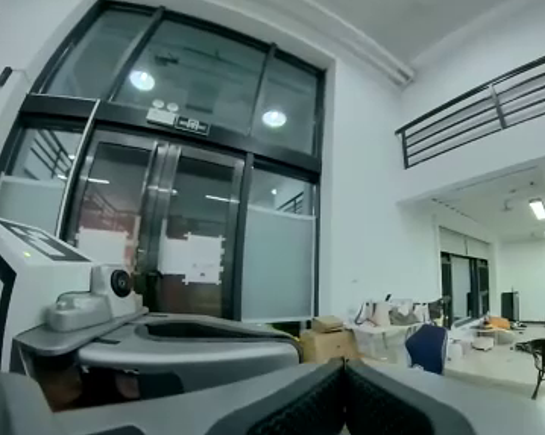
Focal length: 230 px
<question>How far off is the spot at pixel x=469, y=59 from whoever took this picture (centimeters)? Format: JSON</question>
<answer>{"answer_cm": 234.4}</answer>
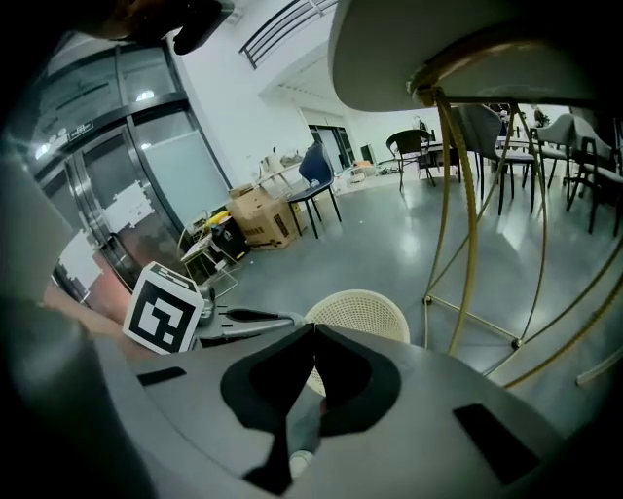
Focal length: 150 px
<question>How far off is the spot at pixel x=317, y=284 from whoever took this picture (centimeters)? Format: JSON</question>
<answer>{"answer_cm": 95.0}</answer>
